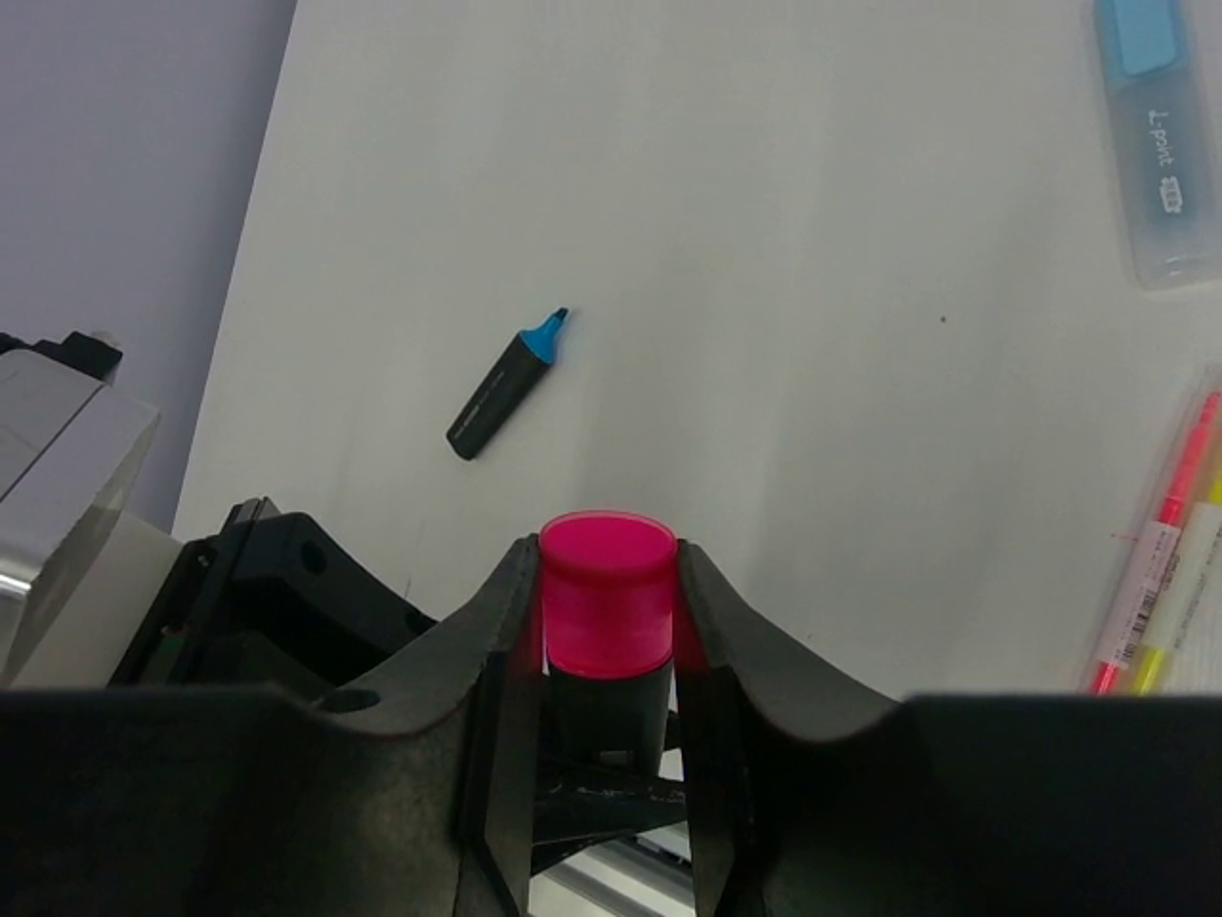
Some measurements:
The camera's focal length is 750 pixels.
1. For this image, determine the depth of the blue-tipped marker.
39 cm
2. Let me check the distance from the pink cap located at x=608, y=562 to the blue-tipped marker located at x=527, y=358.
26 cm
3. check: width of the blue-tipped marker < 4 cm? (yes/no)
Yes
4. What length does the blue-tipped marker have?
10 cm
